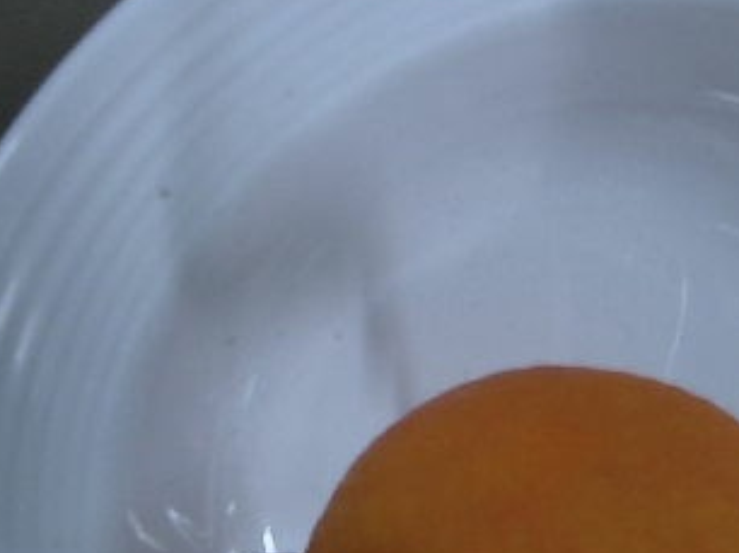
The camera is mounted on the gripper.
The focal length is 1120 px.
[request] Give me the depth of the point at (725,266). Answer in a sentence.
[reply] The picture puts the point at (725,266) at a depth of 7.8 inches.
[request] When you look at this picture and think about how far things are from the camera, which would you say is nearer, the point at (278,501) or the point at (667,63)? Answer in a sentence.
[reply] Of the two, the point at (278,501) and the point at (667,63), the one nearest the camera is the point at (667,63).
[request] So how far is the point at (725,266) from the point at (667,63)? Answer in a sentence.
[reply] The distance separating the point at (725,266) and the point at (667,63) is roughly 1.8 inches.
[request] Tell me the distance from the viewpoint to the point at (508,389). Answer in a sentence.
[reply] Looking through the camera, the point at (508,389) is about 6.1 inches away.
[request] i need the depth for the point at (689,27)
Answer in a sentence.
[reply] The point at (689,27) appears at a camera distance of 6.4 inches.
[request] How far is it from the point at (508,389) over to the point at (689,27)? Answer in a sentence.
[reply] The segment joining the point at (508,389) and the point at (689,27) has a length of 2.4 inches.
